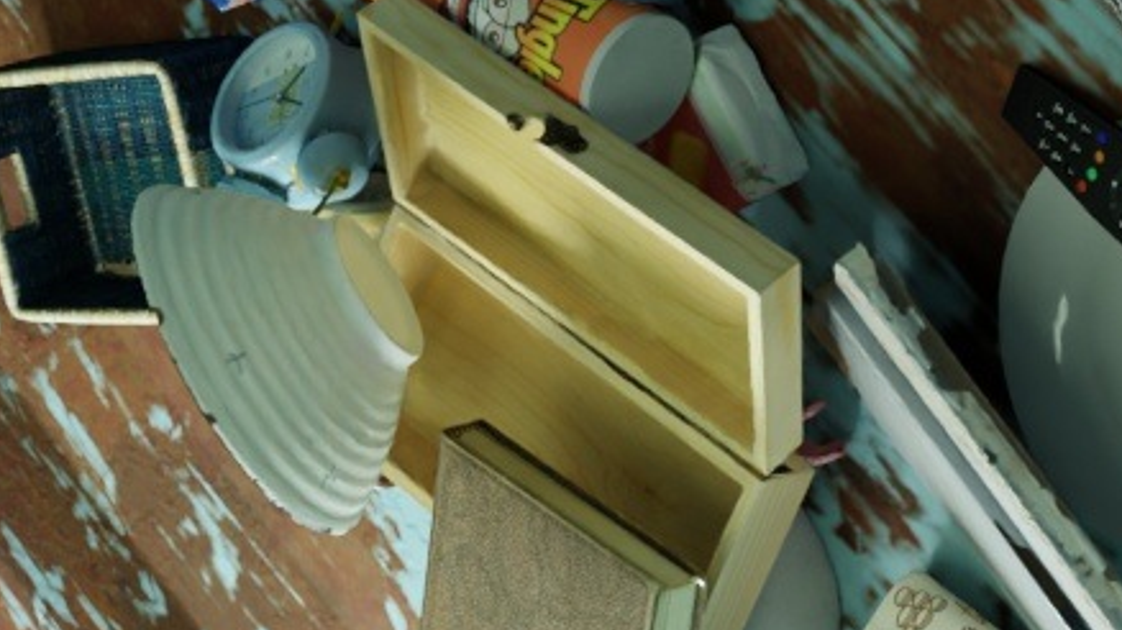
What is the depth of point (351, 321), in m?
1.191
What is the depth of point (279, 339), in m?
1.009
